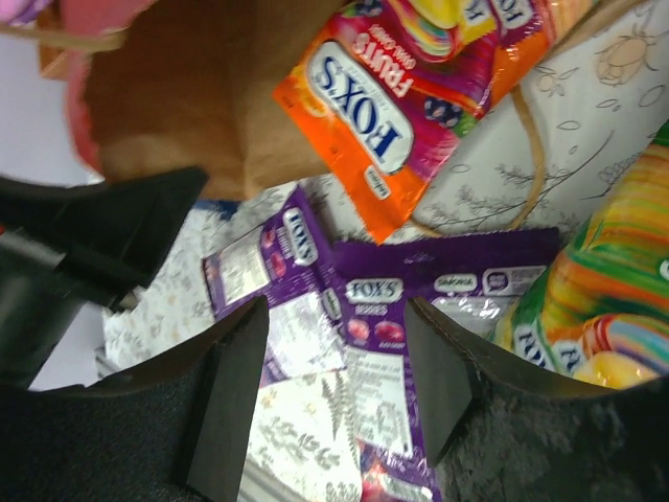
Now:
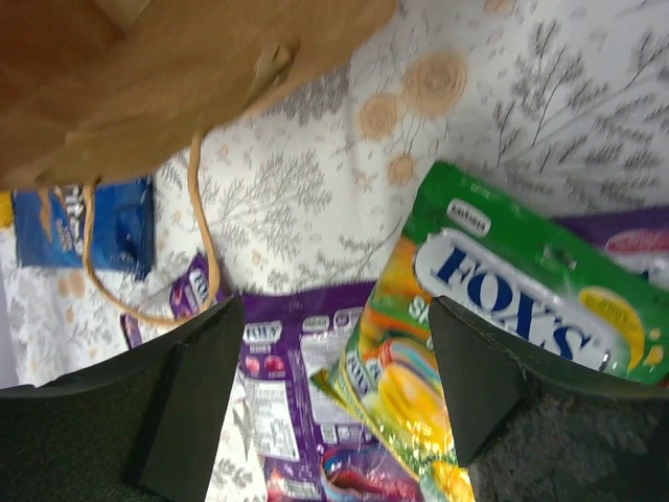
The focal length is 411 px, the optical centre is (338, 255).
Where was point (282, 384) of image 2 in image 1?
[399, 359]
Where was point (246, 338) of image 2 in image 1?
[351, 295]
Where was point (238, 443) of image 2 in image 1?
[326, 419]
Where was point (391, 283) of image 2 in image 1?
[622, 228]
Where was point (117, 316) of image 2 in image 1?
[198, 260]
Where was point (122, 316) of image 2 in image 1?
[204, 260]
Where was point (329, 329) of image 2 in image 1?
[475, 293]
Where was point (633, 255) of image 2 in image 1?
out of view
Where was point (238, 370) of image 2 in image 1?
[336, 336]
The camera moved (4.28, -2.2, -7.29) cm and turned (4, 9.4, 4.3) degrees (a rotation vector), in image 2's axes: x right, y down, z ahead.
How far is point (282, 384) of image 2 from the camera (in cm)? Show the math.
Match in image 1: (399, 359)
Lens distortion: small
With the camera's turn undone = (399, 359) rotated by (-4, -9.4, -4.3) degrees = (340, 386)
Parallax in x = 340 − 282 = 58 px
Pixels from centre = 340 − 338 = 2 px
Depth = (focal length × move right − pixels from centre × move ahead) ÷ parallax = (411 × 4.28 − 2 × (-7.29)) ÷ 58 = (1759.08 − (-14.58)) ÷ 58 = 1773.66 ÷ 58 = 30.6 cm
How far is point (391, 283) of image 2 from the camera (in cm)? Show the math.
Match in image 1: (622, 228)
Lens distortion: small
With the camera's turn undone = (622, 228) rotated by (-4, -9.4, -4.3) degrees = (530, 241)
Parallax in x = 530 − 391 = 139 px
Pixels from centre = 530 − 338 = 192 px
Depth = (focal length × move right − pixels from centre × move ahead) ÷ parallax = (411 × 4.28 − 192 × (-7.29)) ÷ 139 = (1759.08 − (-1399.68)) ÷ 139 = 3158.76 ÷ 139 = 22.7 cm
